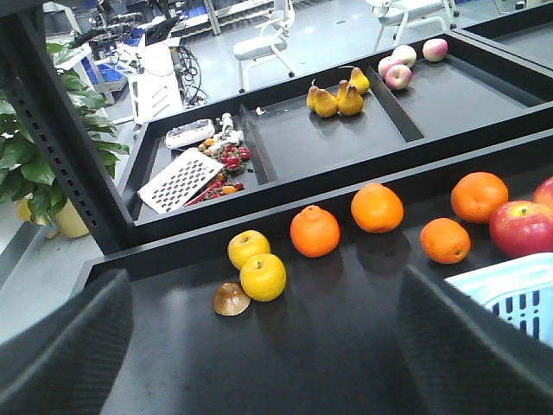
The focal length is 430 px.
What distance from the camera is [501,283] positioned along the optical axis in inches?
19.46

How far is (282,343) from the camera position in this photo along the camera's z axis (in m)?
0.667

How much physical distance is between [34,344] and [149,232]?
908 mm

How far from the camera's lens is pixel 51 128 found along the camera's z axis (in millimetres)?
758

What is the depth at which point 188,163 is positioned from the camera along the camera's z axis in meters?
1.213

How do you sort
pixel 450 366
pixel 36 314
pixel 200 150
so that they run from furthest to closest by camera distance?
pixel 36 314
pixel 200 150
pixel 450 366

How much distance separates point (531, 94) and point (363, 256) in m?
0.715

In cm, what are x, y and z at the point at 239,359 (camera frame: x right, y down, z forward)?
(-4.2, 26.1, 66.3)

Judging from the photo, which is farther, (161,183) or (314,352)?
(161,183)

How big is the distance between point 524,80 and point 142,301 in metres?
1.088

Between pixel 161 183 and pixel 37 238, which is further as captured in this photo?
pixel 37 238

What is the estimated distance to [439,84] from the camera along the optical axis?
52.16 inches

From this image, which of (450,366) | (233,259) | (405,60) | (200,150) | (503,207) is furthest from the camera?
(405,60)

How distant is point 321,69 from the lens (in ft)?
4.938

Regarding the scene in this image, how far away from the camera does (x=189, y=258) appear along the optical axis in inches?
34.88

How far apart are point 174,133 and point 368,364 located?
102.0cm

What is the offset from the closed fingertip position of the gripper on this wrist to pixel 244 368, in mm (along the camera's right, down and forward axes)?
(-35, 239, 527)

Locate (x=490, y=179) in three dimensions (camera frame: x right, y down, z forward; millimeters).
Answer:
(382, -17, 742)

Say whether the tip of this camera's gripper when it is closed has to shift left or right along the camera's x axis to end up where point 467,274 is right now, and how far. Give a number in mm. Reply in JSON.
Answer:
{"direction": "right", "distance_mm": 230}

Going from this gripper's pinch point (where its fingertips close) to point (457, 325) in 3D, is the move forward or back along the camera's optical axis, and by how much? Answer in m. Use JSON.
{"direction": "back", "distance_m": 0.030}

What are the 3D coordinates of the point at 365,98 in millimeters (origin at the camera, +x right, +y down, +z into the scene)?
(316, -290, 1378)

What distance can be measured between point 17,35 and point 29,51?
29 mm

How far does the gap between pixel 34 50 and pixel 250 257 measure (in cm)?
50.0

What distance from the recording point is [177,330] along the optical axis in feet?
2.445

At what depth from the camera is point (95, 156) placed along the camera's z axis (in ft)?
2.709

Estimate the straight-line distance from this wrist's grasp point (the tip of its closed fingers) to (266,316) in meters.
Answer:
0.628

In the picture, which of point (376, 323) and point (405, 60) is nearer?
point (376, 323)
